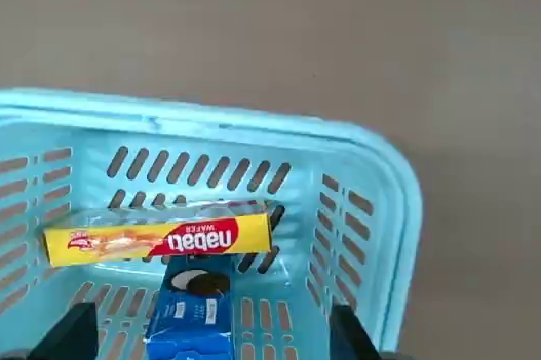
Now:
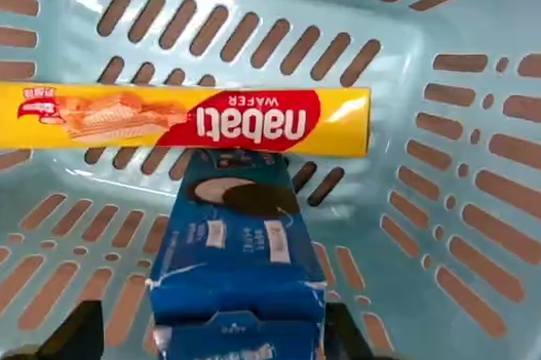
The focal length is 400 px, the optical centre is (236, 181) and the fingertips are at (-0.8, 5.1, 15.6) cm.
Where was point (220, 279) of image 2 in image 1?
[179, 336]
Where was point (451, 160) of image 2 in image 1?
[330, 245]
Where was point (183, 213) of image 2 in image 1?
[163, 298]
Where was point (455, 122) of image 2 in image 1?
[330, 221]
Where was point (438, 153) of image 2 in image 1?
[325, 239]
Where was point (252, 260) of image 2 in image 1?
[196, 324]
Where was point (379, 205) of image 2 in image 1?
[305, 271]
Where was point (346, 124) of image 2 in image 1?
[255, 236]
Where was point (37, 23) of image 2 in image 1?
[70, 178]
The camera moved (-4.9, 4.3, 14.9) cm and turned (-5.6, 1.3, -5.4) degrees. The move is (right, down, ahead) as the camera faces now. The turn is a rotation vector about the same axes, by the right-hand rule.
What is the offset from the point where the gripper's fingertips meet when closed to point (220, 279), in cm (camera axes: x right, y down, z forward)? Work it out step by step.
In image 1: (179, 336)
Lens distortion: small
Corrected for the turn = (179, 336) rotated by (5.6, -1.3, 5.4) degrees = (160, 287)
Parallax in x = 160 - 220 = -60 px
Pixels from centre = 160 - 236 = -76 px
Depth = (focal length · move right - pixels from centre · move ahead) / parallax = (400 · (-4.9) - (-76) · 14.9) / (-60) = (-1960 - (-1132.4)) / (-60) = -827.6 / (-60) = 13.8 cm
Right of the camera = (x - centre x) · depth / focal length = (220 - 236) · 13.8 / 400 = -0.6 cm
Down from the camera = (y - centre y) · depth / focal length = (279 - 181) · 13.8 / 400 = 3.4 cm
From the fingertips = (right, down, depth) - fingertips = (-0.6, 3.4, 13.8) - (-0.8, 5.1, 15.6) = (0.2, -1.7, -1.8) cm
If I closed now, would that point be between the fingertips? no
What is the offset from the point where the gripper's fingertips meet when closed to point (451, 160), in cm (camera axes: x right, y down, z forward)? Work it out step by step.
In image 1: (330, 245)
Lens distortion: small
Corrected for the turn = (330, 245) rotated by (5.6, -1.3, 5.4) degrees = (315, 213)
Parallax in x = 315 - 451 = -136 px
Pixels from centre = 315 - 236 = 79 px
Depth = (focal length · move right - pixels from centre · move ahead) / parallax = (400 · (-4.9) - 79 · 14.9) / (-136) = (-1960 - 1177.1) / (-136) = -3137.1 / (-136) = 23.1 cm
Right of the camera = (x - centre x) · depth / focal length = (451 - 236) · 23.1 / 400 = 12.4 cm
Down from the camera = (y - centre y) · depth / focal length = (160 - 181) · 23.1 / 400 = -1.2 cm
From the fingertips = (right, down, depth) - fingertips = (12.4, -1.2, 23.1) - (-0.8, 5.1, 15.6) = (13.2, -6.3, 7.5) cm
If I closed now, would that point be between the fingertips? no
